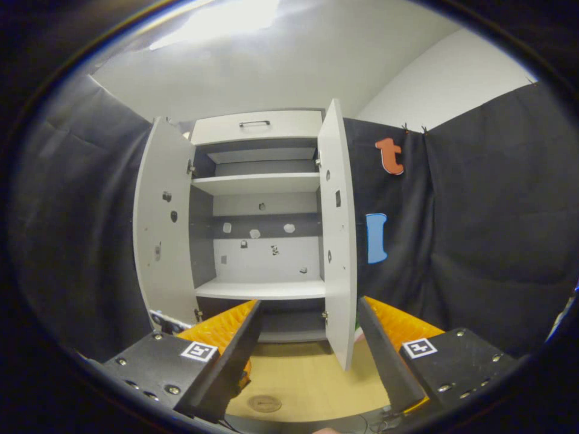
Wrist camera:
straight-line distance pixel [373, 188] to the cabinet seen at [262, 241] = 0.698 m
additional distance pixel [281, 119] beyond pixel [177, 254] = 0.140 m
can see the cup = NO
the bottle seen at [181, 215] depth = Can't see any bottle
